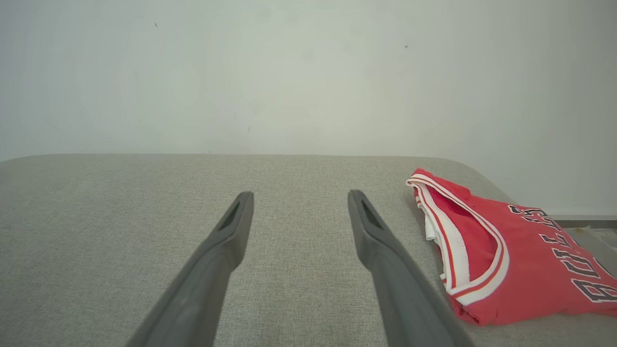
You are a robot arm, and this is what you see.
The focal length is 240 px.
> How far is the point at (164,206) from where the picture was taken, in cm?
~32.1 centimeters.
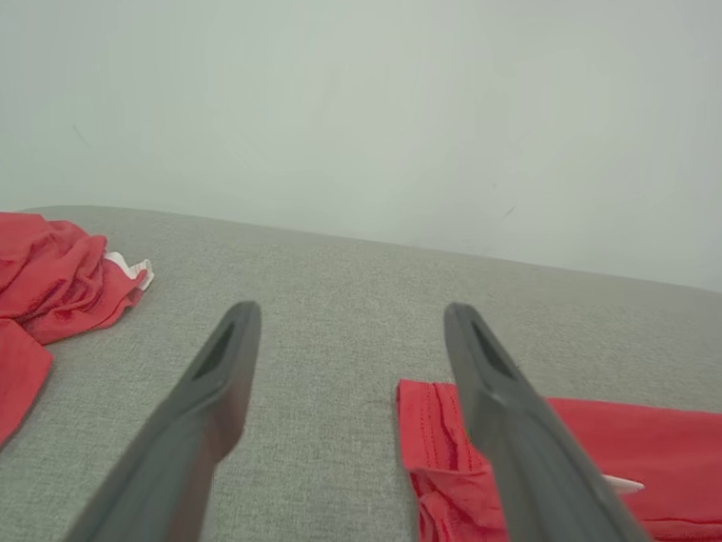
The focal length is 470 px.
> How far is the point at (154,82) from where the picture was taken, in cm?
~56.1 centimeters.
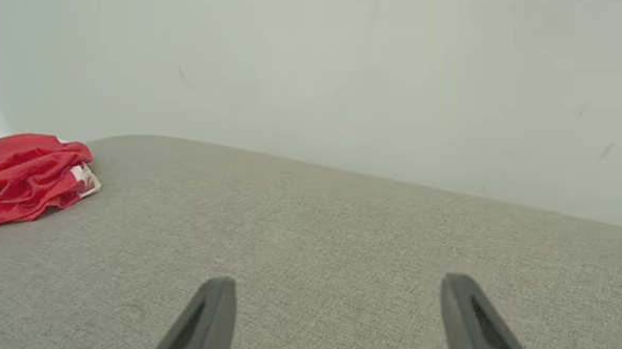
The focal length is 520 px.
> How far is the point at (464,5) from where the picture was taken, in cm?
~56.0 centimeters.
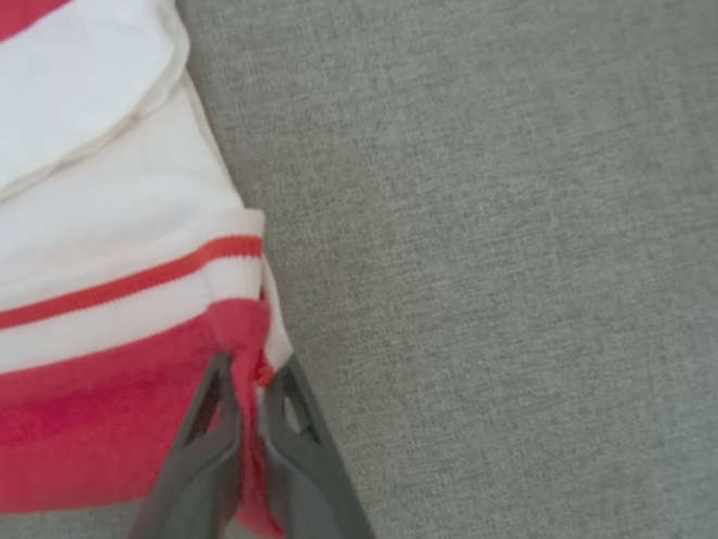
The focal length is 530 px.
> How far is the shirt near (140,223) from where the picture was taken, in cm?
~12.7 centimeters.
